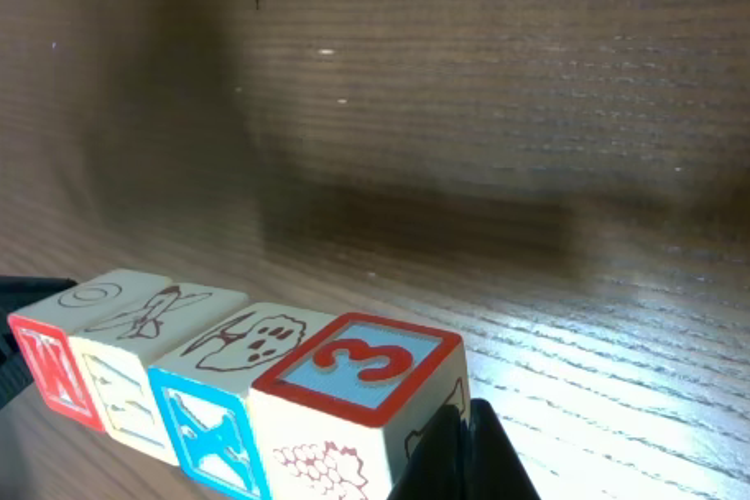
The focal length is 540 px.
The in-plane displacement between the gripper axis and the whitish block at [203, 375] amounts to 2 inches to the left and 0 inches up.
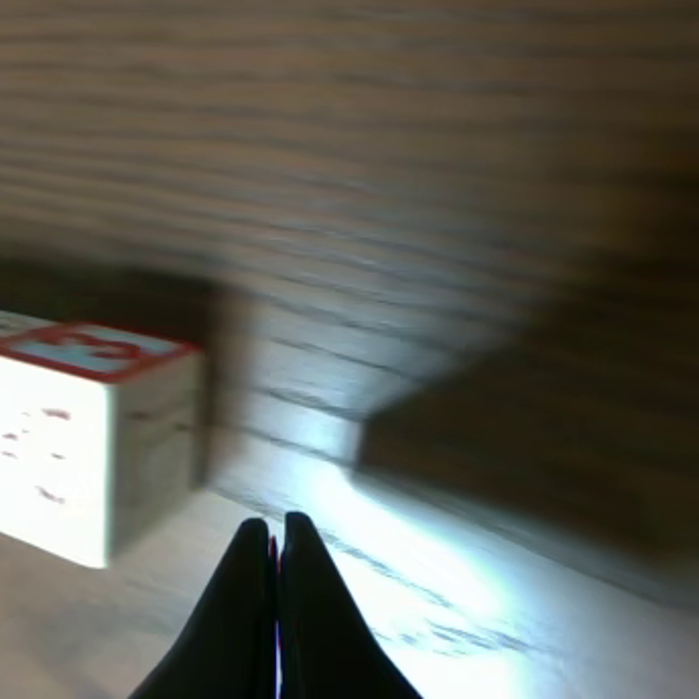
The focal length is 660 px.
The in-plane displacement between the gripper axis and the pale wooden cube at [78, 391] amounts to 1 inch to the left and 1 inch up.
